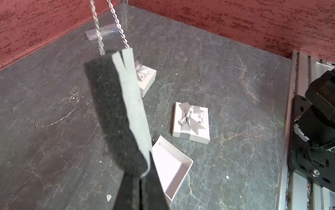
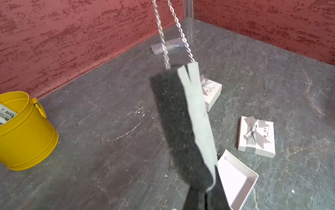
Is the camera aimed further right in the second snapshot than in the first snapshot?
no
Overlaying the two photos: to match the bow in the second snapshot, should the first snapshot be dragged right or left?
right
